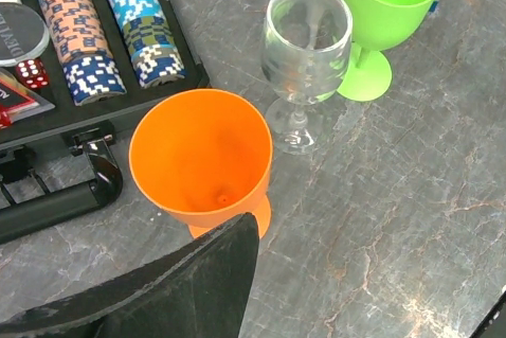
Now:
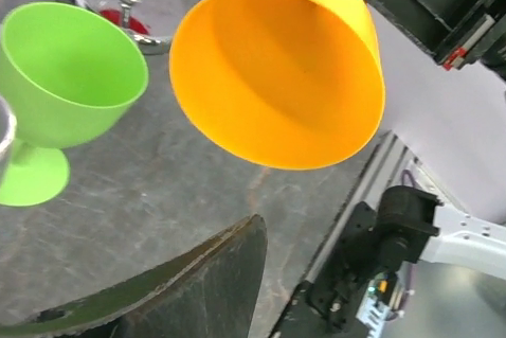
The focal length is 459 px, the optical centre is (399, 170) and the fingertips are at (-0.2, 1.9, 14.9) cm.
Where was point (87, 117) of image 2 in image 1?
[400, 17]
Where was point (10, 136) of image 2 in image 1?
[349, 30]
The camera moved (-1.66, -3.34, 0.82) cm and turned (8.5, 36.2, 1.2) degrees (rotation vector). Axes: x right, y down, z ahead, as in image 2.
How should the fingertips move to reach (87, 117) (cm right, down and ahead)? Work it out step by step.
Match in image 1: (400, 17)
Lens distortion: small
Without the rotation = (400, 17) rotated by (-8.5, -36.2, -1.2) degrees = (68, 69)
Parallax in y = 69 − 117 = -48 px
Pixels from centre = 69 − 170 = -101 px
Depth = (focal length × move down − pixels from centre × move ahead) / parallax = (459 × (-3.34) − (-101) × 0.82) / (-48) = (-1533.06 − (-82.82)) / (-48) = -1450.24 / (-48) = 30.2 cm
Right of the camera ≈ -20.8 cm
Down from the camera ≈ -3.5 cm
Offset = (right, down, depth) − fingertips = (-20.8, -3.5, 30.2) − (-0.2, 1.9, 14.9) = (-20.6, -5.4, 15.3) cm
Would the fingertips close on that exact spot? no
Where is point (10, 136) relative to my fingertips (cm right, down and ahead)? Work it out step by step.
Match in image 1: (349, 30)
Lens distortion: small
Without the rotation = (349, 30) rotated by (-8.5, -36.2, -1.2) degrees = (-14, 75)
Parallax in y = 75 − 136 = -61 px
Pixels from centre = 75 − 170 = -95 px
Depth = (focal length × move down − pixels from centre × move ahead) / parallax = (459 × (-3.34) − (-95) × 0.82) / (-61) = (-1533.06 − (-77.9)) / (-61) = -1455.16 / (-61) = 23.9 cm
Right of the camera ≈ -20.6 cm
Down from the camera ≈ -1.8 cm
Offset = (right, down, depth) − fingertips = (-20.6, -1.8, 23.9) − (-0.2, 1.9, 14.9) = (-20.4, -3.7, 9.0) cm
Would the fingertips close on that exact spot? no
